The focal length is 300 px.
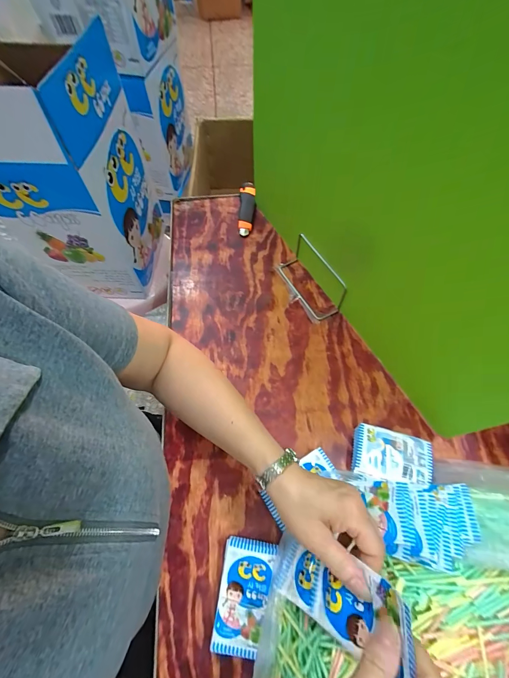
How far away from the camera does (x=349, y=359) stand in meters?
0.523

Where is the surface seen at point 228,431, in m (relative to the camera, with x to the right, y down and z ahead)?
(-0.029, 0.102, 0.324)

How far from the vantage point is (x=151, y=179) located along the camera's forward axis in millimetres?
997

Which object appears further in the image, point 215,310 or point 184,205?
point 184,205

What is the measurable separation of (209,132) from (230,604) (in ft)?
4.352

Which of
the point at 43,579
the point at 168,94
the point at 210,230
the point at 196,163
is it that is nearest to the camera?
the point at 43,579

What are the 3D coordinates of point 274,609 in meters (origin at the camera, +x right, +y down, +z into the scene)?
(0.024, 0.316, 0.344)

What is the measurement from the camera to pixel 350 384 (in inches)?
19.77

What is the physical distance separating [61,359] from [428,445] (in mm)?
470

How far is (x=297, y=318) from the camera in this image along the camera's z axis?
562mm

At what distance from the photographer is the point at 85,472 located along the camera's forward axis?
0.670 feet

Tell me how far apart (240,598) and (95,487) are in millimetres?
267

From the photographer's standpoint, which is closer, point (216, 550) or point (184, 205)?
point (216, 550)

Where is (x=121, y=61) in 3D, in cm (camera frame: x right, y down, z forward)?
(-34.9, -73.2, 77.7)

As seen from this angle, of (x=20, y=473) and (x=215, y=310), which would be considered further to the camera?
(x=215, y=310)

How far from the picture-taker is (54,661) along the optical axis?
167 mm

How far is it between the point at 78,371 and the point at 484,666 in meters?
0.483

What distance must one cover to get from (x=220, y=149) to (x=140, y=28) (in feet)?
1.309

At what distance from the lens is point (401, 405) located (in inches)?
19.01

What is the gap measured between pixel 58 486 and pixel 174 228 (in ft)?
2.021

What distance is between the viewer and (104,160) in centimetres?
57.8

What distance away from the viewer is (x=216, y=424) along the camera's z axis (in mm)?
329

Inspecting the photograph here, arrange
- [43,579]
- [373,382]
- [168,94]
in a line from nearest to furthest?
[43,579] → [373,382] → [168,94]
